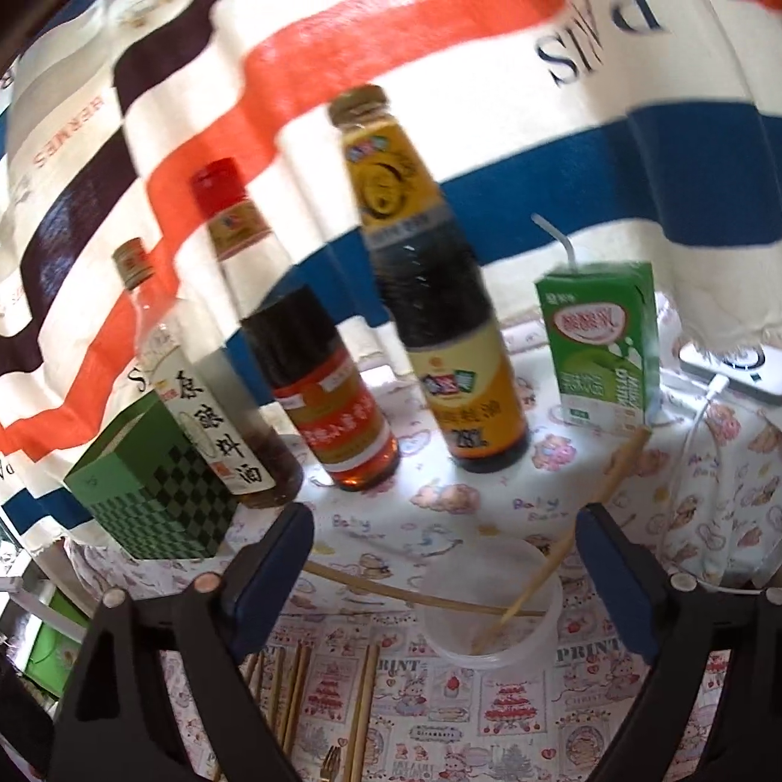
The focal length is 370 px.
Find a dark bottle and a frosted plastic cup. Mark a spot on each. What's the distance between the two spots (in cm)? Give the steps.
Dark bottle: at (425, 267), depth ≈ 17.4 cm
Frosted plastic cup: at (489, 571), depth ≈ 26.7 cm
Offset across the image ≈ 20.4 cm
Depth offset = 26.7 − 17.4 = 9.3 cm
Distance = √(offset across the image² + depth offset²) = √(20.4² + 9.3²) = 22.4 cm
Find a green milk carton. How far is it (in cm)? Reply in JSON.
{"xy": [599, 308], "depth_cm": 18.5}
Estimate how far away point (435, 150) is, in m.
0.17
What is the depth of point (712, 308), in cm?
12.9
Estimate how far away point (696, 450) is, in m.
0.21
